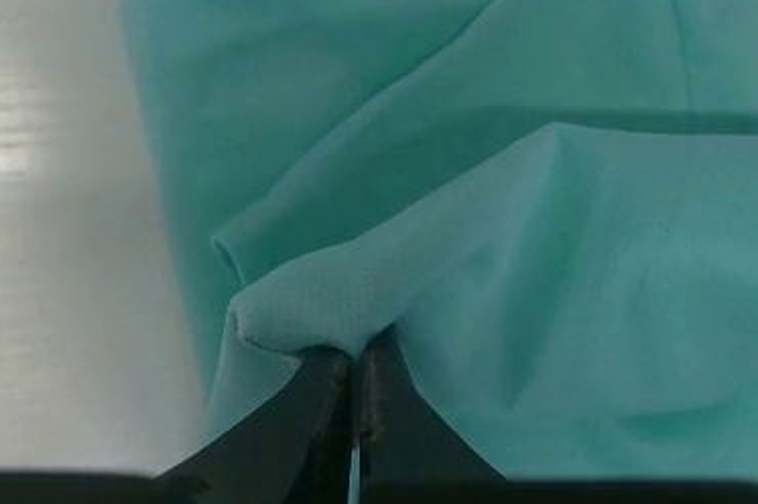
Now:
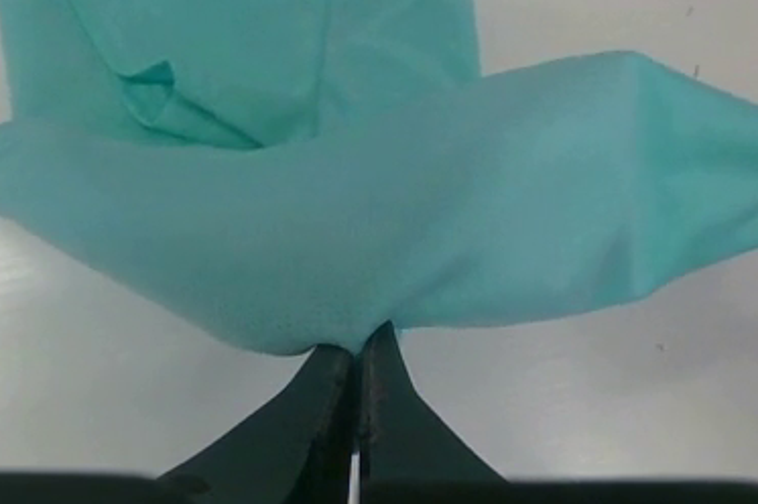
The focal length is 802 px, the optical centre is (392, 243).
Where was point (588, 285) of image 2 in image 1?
moved
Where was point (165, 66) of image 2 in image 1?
hidden
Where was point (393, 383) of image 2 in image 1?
on the gripper
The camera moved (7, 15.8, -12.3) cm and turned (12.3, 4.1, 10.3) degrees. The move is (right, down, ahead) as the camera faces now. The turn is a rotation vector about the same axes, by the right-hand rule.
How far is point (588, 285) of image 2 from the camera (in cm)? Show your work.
In image 1: it moved, so can't triangulate
Depth ~ 18.7 cm
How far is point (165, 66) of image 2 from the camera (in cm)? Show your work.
In image 1: hidden, so can't triangulate
Depth ~ 32.4 cm
